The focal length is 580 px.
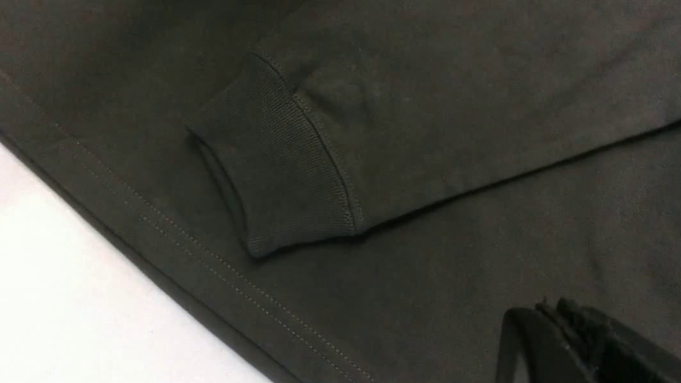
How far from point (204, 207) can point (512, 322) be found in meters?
0.205

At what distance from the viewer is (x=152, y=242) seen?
28.5 centimetres

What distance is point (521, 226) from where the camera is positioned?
0.934 ft

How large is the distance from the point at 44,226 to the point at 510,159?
0.773 ft

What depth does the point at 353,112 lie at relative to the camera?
11.63 inches

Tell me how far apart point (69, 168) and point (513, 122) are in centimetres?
22.5

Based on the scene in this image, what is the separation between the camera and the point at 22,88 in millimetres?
303

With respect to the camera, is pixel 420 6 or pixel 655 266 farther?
pixel 420 6

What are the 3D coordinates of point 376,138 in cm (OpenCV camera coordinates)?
(1.8, -2.7, 29.2)

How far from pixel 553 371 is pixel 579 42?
249mm

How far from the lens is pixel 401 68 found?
0.301m

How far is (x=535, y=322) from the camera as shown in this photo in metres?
0.107

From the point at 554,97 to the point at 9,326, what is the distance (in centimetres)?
29.2

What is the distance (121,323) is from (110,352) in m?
0.014

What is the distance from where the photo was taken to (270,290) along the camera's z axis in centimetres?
28.1

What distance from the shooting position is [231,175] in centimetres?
28.7

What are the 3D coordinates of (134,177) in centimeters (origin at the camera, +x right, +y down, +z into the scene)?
(-10.4, -0.7, 29.2)

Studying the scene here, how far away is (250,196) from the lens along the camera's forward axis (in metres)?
0.284

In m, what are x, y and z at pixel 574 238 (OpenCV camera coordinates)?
(0.113, 0.023, 0.283)
